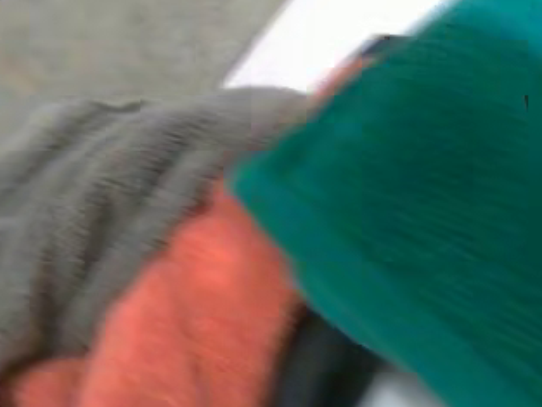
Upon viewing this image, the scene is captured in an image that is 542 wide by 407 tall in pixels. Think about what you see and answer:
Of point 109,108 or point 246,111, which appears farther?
point 109,108

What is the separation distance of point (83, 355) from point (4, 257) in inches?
2.01

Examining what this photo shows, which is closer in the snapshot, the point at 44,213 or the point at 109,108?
the point at 44,213

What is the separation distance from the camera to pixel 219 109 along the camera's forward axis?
0.279 meters

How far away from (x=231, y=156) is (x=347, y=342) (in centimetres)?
8.5

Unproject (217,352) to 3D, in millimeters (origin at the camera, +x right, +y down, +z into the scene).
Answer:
(-18, 51, 239)

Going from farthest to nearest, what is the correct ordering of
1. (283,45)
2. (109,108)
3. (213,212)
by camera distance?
(283,45)
(109,108)
(213,212)

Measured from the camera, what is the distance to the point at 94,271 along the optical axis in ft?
0.909

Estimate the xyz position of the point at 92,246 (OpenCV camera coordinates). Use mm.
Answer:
(-72, 17, 275)

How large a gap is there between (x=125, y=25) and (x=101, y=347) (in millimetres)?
397

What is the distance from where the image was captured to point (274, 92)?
298 mm

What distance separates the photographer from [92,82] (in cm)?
59.9

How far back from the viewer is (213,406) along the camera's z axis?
0.236 metres

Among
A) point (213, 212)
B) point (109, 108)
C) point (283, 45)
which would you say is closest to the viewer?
point (213, 212)

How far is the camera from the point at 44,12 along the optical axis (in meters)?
0.566

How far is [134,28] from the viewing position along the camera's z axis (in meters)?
0.593

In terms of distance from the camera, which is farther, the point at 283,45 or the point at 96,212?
the point at 283,45

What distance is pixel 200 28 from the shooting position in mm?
610

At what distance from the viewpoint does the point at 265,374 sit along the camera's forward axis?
0.234 meters

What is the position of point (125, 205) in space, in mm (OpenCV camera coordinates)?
(-58, 0, 274)

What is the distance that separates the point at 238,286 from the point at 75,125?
0.483 feet

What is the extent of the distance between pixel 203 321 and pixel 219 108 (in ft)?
0.289

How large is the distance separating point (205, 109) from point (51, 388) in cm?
12.4
